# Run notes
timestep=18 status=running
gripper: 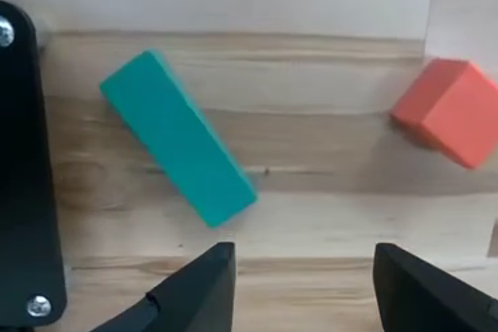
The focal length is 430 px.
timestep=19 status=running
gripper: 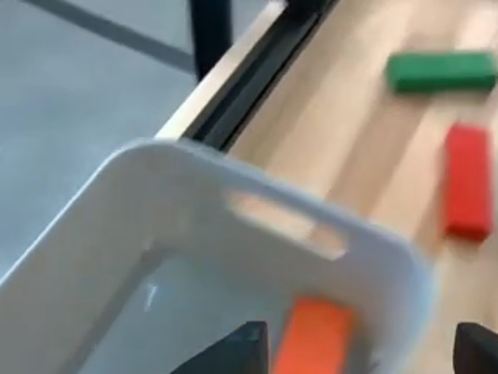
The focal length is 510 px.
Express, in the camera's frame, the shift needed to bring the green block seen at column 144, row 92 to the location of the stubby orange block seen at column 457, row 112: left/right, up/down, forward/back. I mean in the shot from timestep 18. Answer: right: 11 cm, down: 1 cm, back: 1 cm
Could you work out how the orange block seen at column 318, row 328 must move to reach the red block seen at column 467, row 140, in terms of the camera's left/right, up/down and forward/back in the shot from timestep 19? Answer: right: 9 cm, up: 11 cm, forward: 7 cm
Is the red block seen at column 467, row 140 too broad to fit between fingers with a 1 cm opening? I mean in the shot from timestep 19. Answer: yes
